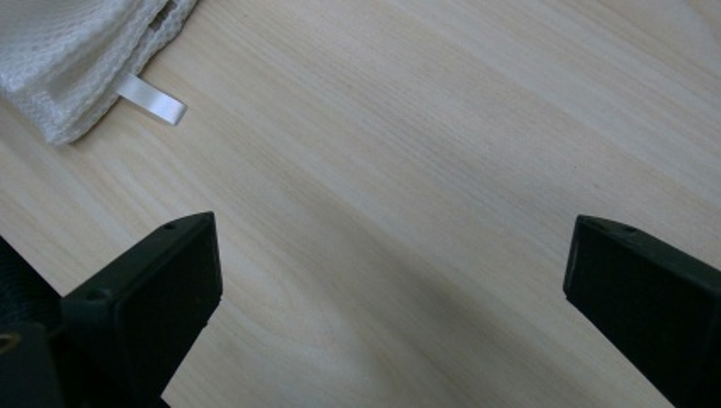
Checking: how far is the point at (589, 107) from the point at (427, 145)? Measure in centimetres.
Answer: 6.4
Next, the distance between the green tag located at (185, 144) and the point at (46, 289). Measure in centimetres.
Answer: can't see any green tag
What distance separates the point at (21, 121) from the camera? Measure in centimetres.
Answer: 18.2
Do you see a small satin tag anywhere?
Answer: yes
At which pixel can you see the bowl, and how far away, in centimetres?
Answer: no bowl in this image
